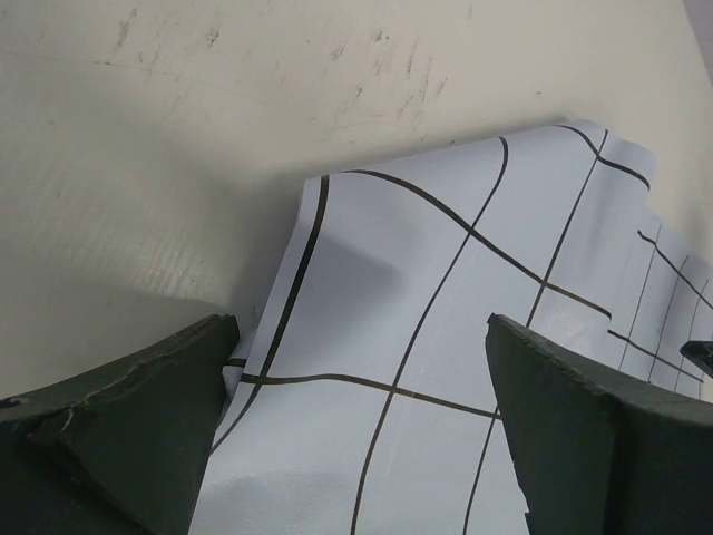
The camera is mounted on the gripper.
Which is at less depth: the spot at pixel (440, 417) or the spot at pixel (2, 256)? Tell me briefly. I'd say the spot at pixel (2, 256).
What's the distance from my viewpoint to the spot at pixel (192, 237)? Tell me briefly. 5.6 inches or so.
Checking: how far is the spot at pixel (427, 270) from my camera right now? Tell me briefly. Around 7.6 inches.
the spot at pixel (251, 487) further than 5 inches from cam yes
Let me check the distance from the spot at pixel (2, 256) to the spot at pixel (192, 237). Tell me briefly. It comes to 2.0 inches.
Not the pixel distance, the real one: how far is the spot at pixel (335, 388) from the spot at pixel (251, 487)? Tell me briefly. My estimate is 1.9 inches.
